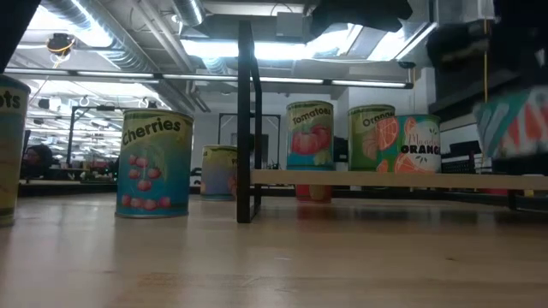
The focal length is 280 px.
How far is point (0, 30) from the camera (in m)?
0.362
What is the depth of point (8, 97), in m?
0.391
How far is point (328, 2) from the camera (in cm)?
31.7
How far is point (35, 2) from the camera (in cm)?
38.1
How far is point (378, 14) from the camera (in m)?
0.304
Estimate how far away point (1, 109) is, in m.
0.392
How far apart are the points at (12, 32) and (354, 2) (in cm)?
44.4
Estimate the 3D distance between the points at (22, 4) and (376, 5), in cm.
44.8
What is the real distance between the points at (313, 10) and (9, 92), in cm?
43.0
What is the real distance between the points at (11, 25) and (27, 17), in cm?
2.3
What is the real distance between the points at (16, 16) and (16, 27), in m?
0.014
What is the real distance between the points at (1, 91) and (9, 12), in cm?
10.4
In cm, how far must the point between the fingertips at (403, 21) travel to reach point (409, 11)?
1.4
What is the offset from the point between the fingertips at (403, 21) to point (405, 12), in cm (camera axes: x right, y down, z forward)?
-0.5, -0.3, -1.4
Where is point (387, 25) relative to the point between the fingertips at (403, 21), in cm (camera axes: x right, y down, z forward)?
-1.4, 0.0, 0.8
